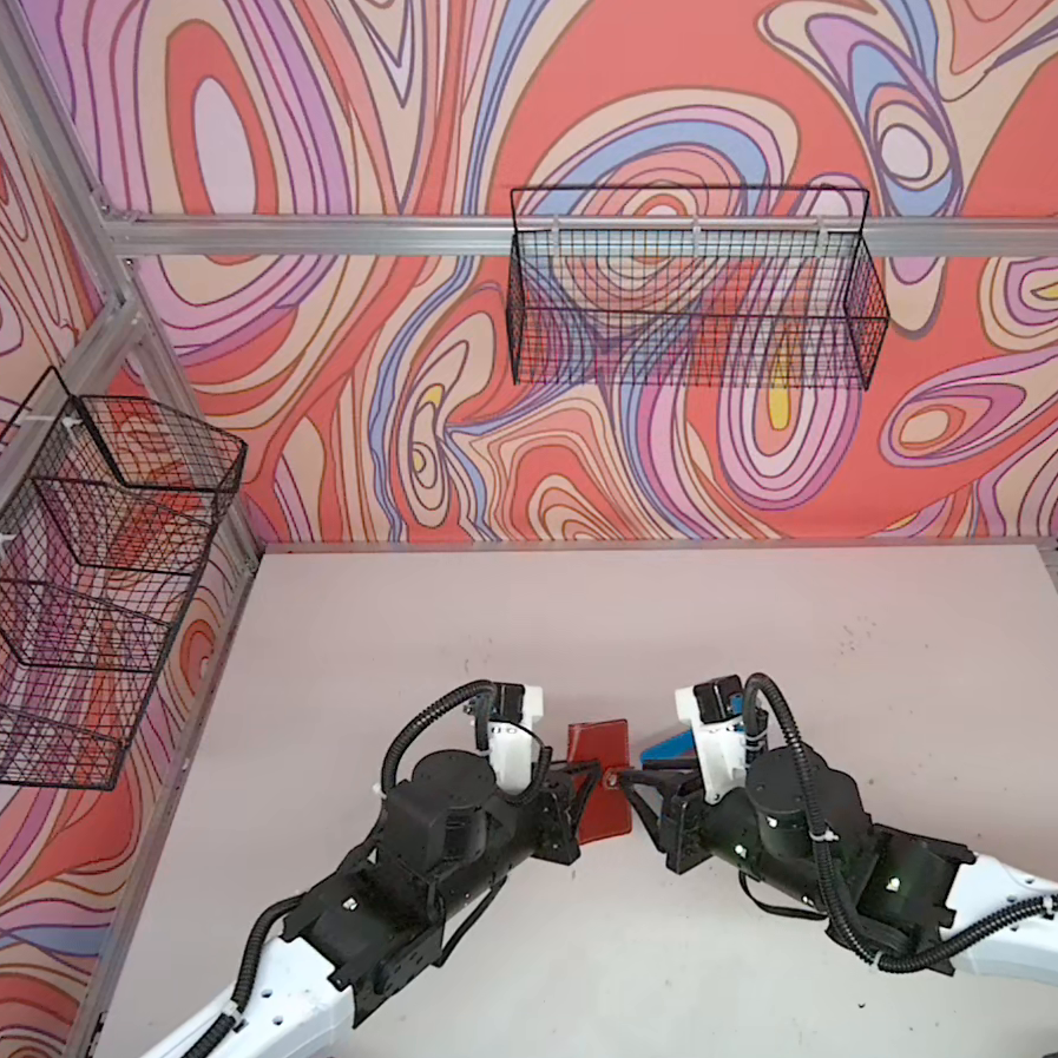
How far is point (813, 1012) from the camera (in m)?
0.836
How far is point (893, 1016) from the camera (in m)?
0.833
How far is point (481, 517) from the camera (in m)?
1.246
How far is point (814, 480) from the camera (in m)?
1.212
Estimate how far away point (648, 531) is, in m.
1.276
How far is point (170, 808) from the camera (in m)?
1.013
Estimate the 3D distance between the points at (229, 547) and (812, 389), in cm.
83.8
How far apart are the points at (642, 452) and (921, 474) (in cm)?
39.2
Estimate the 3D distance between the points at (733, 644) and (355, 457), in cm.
56.6
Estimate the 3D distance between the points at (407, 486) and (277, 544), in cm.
23.2
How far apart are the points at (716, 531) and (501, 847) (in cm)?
74.0
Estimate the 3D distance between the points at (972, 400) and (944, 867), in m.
0.751
